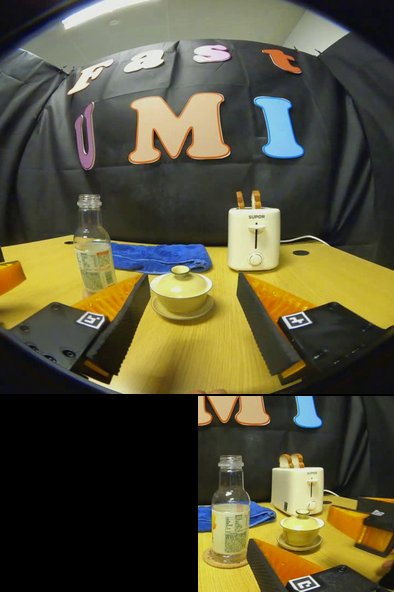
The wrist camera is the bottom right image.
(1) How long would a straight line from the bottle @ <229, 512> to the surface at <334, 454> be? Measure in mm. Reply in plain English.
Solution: roughly 706 millimetres
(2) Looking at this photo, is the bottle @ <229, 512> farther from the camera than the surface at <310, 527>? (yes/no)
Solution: no
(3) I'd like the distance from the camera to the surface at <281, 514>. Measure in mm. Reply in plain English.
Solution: It's about 598 millimetres away.
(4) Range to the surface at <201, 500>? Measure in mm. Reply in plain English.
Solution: Approximately 599 millimetres.
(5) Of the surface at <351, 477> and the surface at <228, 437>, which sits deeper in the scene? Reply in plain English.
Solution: The surface at <351, 477> is more distant.
